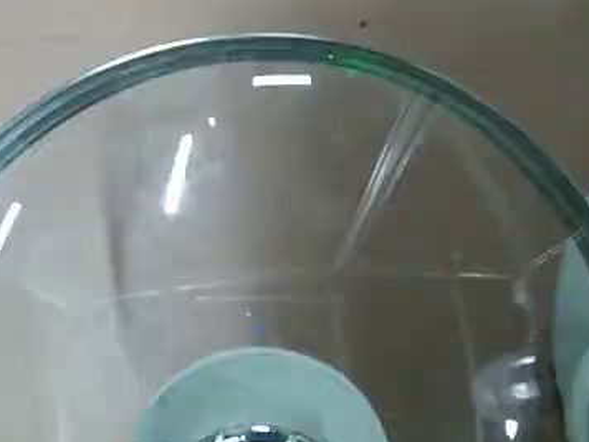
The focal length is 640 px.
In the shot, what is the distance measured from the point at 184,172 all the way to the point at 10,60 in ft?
0.332

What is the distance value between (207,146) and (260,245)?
0.052 m

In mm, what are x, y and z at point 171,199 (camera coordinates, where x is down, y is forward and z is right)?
(-10, 306, -58)

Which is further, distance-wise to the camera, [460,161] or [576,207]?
[460,161]

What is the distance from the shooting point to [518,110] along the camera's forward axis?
319 millimetres

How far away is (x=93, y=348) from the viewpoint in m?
0.320

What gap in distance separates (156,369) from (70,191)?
95 millimetres

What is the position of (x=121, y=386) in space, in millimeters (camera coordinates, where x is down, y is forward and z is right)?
(84, 320, -88)

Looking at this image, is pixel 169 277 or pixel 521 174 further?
pixel 169 277

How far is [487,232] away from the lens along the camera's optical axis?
290 mm

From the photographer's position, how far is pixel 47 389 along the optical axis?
0.322m

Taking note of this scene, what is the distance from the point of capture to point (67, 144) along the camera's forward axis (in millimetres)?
275

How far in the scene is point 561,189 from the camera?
20.0 centimetres

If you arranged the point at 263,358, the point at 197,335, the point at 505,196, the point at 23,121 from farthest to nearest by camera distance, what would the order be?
the point at 197,335 > the point at 505,196 > the point at 23,121 > the point at 263,358

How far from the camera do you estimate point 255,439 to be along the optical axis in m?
0.129

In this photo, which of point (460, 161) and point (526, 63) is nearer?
point (460, 161)

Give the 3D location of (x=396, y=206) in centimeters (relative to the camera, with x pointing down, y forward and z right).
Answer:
(-0.7, 30.0, 4.7)

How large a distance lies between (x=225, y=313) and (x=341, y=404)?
0.158 metres

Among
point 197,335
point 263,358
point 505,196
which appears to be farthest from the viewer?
point 197,335

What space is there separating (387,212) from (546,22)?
0.122 metres

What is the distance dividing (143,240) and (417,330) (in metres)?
0.139

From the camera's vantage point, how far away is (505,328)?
29.1 centimetres

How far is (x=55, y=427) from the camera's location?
323 millimetres
